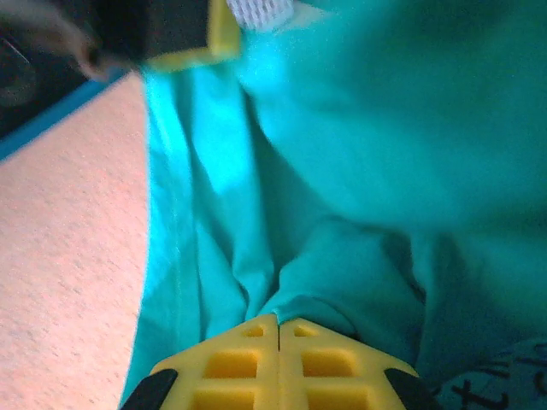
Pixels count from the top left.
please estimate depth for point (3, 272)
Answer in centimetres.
38.9 cm
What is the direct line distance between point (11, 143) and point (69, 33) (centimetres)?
51.6 cm
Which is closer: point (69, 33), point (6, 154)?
point (69, 33)
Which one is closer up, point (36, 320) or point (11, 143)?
point (36, 320)
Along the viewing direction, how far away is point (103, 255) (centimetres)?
37.1 cm
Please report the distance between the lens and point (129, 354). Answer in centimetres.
30.1 cm
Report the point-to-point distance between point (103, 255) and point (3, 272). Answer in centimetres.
13.1 cm
